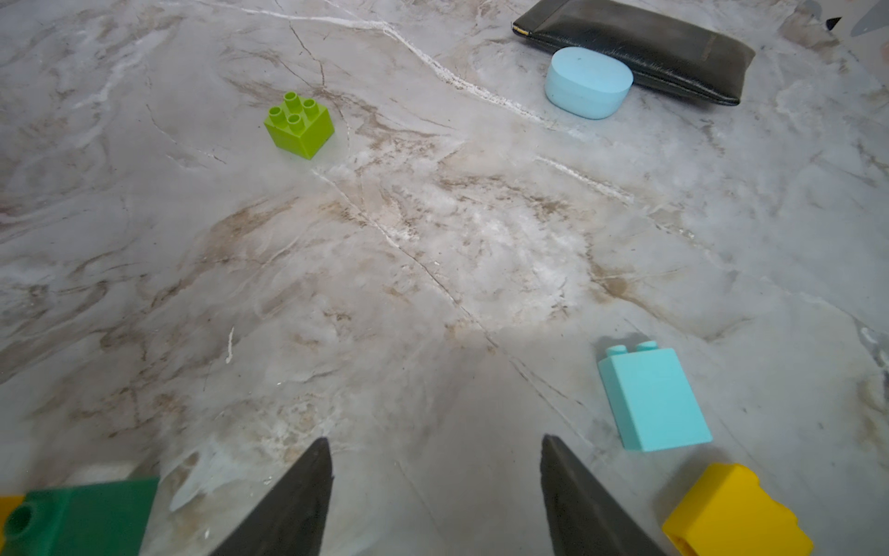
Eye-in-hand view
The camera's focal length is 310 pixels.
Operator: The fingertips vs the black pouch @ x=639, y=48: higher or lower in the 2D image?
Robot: Lower
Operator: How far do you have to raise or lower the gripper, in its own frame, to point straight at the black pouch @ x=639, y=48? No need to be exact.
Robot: Up 0.13 m
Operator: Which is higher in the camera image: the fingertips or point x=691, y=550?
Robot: The fingertips
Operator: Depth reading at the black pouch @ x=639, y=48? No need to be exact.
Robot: Approx. 0.23 m
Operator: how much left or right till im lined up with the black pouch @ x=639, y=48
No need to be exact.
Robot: Right 0.15 m
